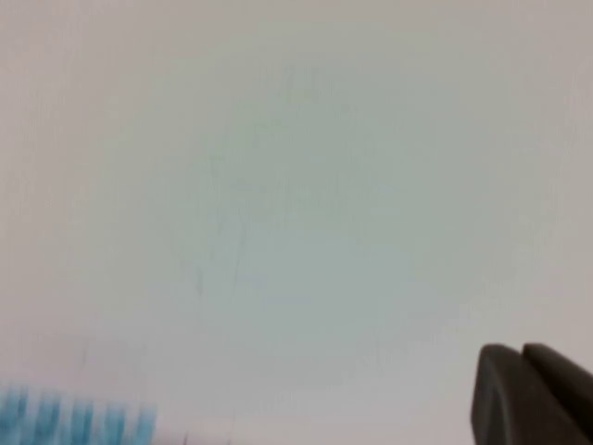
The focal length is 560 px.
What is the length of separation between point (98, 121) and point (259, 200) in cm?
15.4

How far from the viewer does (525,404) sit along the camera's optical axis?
8.7 cm

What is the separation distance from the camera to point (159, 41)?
48.2 centimetres

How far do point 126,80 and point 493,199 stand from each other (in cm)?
33.4

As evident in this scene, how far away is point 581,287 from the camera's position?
1.634 feet

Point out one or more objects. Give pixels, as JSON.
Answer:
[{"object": "blue rack", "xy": [74, 419]}]

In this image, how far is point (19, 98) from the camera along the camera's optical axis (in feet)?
1.591

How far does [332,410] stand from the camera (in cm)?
50.2

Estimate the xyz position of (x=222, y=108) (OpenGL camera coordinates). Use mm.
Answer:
(-57, 104, -484)

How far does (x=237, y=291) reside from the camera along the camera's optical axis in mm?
491

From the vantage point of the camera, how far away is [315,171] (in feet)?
1.594

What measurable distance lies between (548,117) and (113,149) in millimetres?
376

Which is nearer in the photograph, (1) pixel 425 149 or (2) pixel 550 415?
(2) pixel 550 415

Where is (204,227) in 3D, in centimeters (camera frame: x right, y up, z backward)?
(-7.4, 0.1, -48.8)

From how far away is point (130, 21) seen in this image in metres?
0.482

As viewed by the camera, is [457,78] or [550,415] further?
[457,78]

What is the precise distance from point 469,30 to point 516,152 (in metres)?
0.113

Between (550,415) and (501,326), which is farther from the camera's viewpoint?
(501,326)
